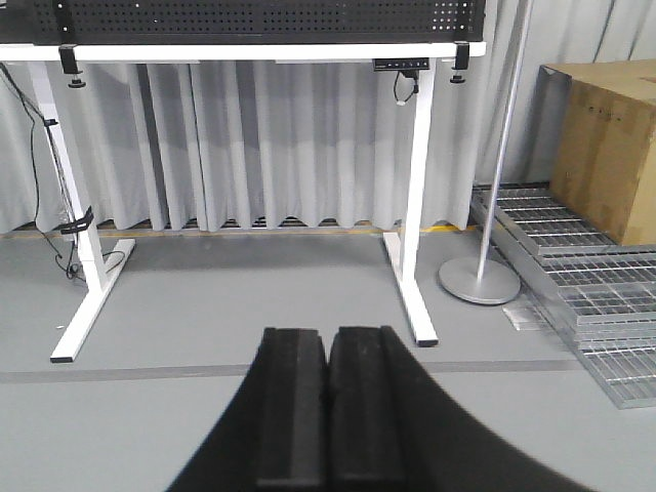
If you stretched a string from point (519, 356) straight to point (644, 380), how long would it be, in metres? Reply in plain English.
=> Best guess: 0.32 metres.
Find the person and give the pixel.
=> I don't see the person anywhere in the frame.
What depth does the camera see point (647, 306) at, in metres? Reply in plain English.
=> Maybe 1.52 metres.
